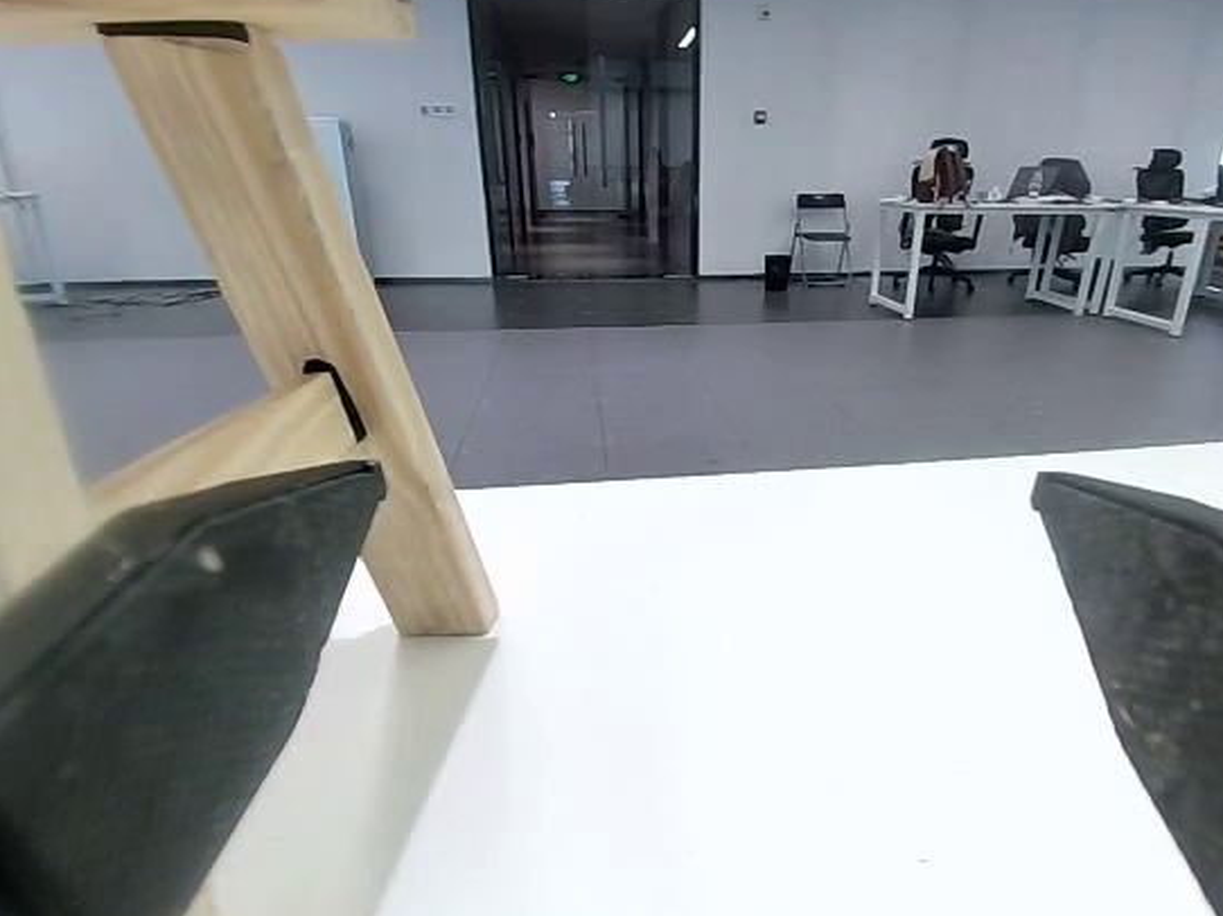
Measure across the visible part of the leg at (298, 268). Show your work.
Actual size ≈ 21.3 cm
Edge pixels: (185, 35), (476, 633)
Size in pixels = sqrt((476 - 185)^2 + (633 - 35)^2) = 665 px
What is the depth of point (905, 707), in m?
0.246
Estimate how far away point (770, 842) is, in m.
0.195
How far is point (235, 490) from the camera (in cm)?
7.4
